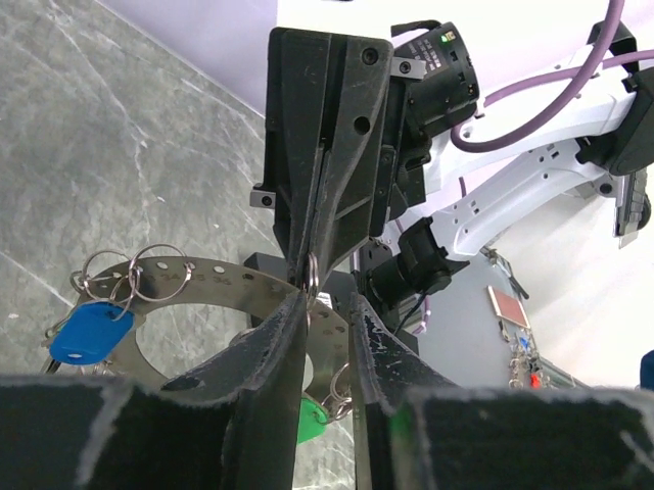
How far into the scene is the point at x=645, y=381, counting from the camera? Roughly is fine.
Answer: About 96cm.
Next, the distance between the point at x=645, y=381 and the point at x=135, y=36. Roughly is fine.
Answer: 120cm
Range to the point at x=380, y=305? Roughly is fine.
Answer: About 63cm from the camera.
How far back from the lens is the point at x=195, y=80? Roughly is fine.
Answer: It's about 64cm away.
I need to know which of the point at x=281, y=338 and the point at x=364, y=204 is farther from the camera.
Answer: The point at x=364, y=204 is deeper.
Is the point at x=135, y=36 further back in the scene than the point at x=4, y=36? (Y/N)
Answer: Y
